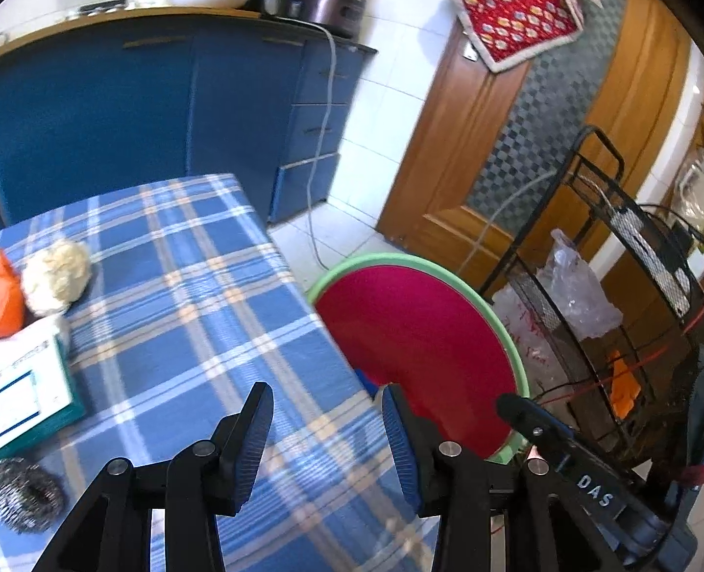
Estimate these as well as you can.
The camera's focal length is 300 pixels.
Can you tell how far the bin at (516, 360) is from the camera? 28.5 centimeters
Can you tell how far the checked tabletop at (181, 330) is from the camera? 17.9 centimeters
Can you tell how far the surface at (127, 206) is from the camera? 25.3 centimeters
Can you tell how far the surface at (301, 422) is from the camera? 16.1 centimeters
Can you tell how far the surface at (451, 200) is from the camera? 110.4 centimeters
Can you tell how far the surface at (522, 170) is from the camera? 91.8 centimeters
